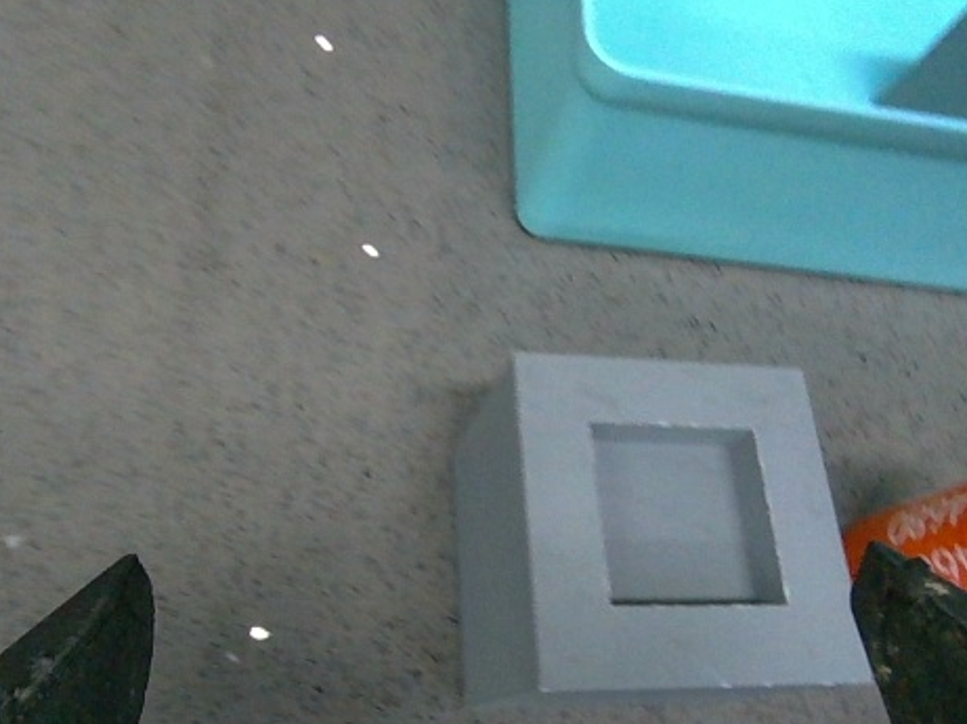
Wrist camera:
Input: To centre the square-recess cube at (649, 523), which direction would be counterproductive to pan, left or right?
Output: left
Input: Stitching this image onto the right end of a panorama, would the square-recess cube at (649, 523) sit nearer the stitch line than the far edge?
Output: no
